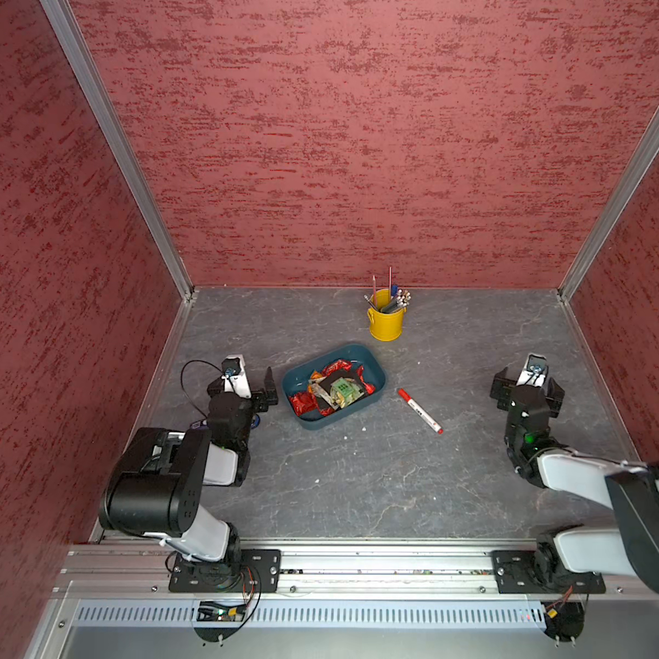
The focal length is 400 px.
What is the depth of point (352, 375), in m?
0.99
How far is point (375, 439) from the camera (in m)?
0.93
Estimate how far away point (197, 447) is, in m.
0.50
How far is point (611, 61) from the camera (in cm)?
79.0
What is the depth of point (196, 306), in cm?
121.2
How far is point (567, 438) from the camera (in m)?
0.95
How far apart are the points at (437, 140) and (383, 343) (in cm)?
52.1
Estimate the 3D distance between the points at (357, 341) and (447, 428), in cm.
33.7
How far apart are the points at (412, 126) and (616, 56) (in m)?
0.41
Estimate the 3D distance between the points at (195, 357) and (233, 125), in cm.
58.7
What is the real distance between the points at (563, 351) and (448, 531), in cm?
59.9
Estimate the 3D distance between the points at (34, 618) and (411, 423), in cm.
79.2
